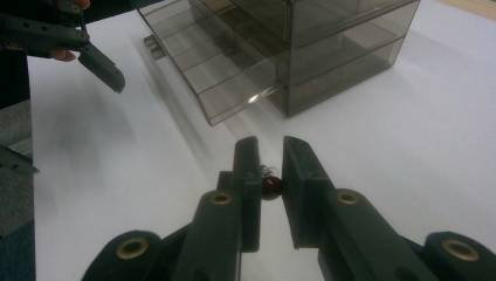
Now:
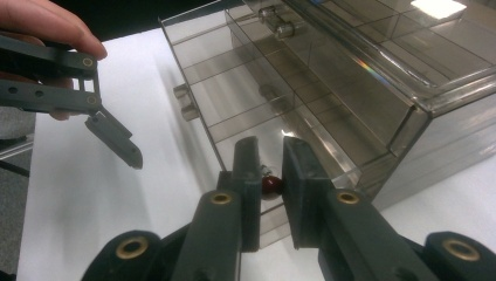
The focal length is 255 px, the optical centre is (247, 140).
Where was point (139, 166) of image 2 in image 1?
[121, 89]
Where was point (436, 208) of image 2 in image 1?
[346, 104]
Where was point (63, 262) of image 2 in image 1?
[69, 171]
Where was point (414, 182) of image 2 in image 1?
[321, 78]
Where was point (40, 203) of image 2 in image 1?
[44, 138]
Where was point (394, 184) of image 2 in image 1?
[300, 73]
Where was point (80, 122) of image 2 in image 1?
[69, 83]
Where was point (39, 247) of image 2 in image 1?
[48, 164]
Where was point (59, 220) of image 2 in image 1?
[61, 147]
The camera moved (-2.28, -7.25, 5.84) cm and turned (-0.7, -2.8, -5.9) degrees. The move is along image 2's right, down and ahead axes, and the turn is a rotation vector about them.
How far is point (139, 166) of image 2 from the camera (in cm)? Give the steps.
Match in image 1: (121, 89)
Lens distortion: small
Corrected for the turn = (121, 89) rotated by (0.7, 2.8, 5.9) degrees = (142, 75)
Parallax in y = 75 - 166 = -91 px
Pixels from centre = 75 - 140 = -65 px
Depth = (focal length × move down - pixels from centre × move ahead) / parallax = (255 × (-7.25) - (-65) × 5.84) / (-91) = (-1848.75 - (-379.6)) / (-91) = -1469.15 / (-91) = 16.1 cm
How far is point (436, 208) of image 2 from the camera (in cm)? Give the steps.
Match in image 1: (346, 104)
Lens distortion: small
Corrected for the turn = (346, 104) rotated by (0.7, 2.8, 5.9) degrees = (364, 111)
Parallax in y = 111 - 208 = -97 px
Pixels from centre = 111 - 140 = -29 px
Depth = (focal length × move down - pixels from centre × move ahead) / parallax = (255 × (-7.25) - (-29) × 5.84) / (-97) = (-1848.75 - (-169.36)) / (-97) = -1679.39 / (-97) = 17.3 cm
